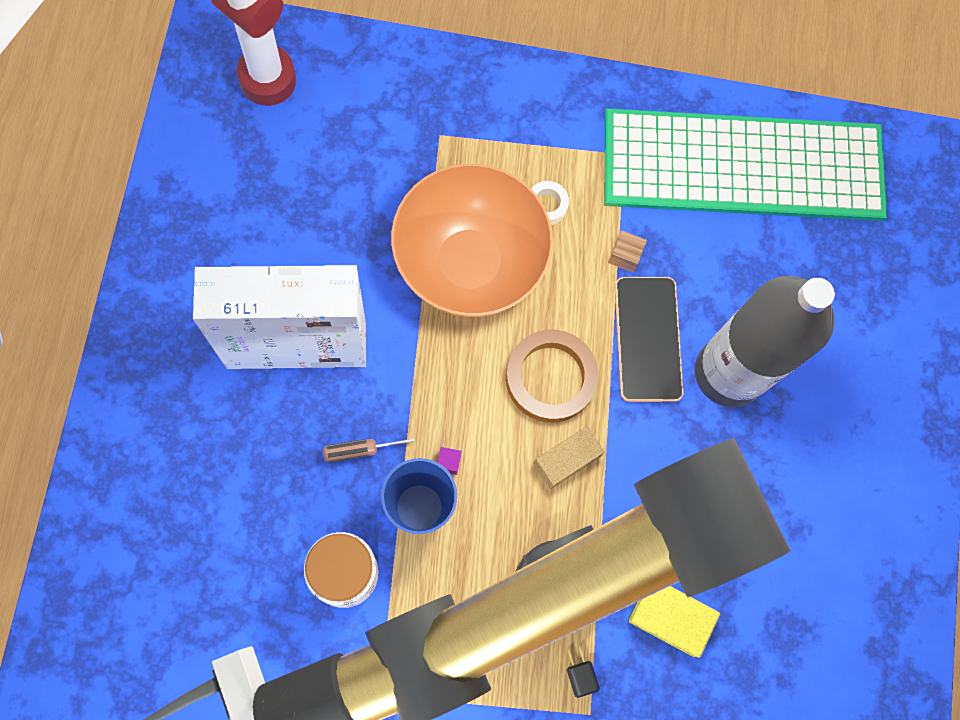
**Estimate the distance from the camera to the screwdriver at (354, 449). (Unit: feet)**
4

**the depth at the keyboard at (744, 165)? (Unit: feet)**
5

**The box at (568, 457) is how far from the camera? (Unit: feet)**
4

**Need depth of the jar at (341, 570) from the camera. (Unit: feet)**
4

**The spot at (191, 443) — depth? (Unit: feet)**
4

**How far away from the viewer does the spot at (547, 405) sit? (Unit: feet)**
4

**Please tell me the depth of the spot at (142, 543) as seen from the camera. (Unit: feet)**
4

